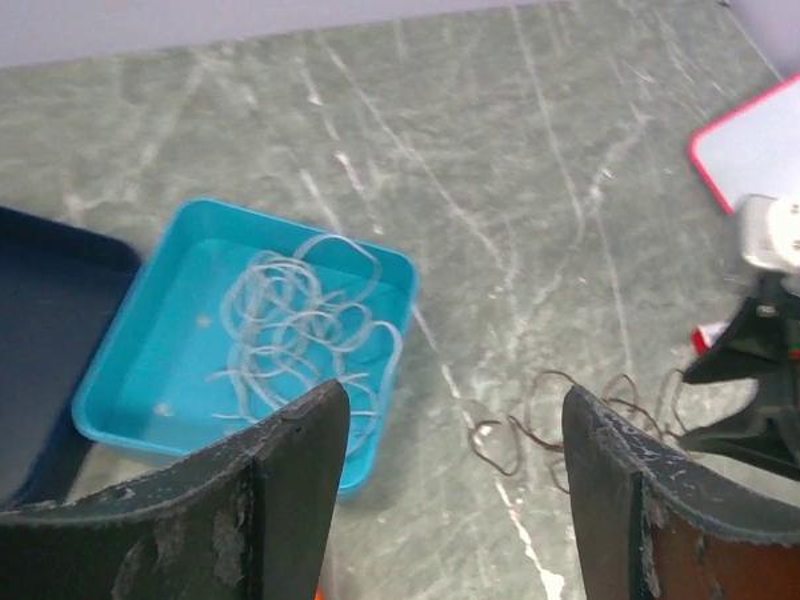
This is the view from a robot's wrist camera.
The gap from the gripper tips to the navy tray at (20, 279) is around forty-three centimetres.
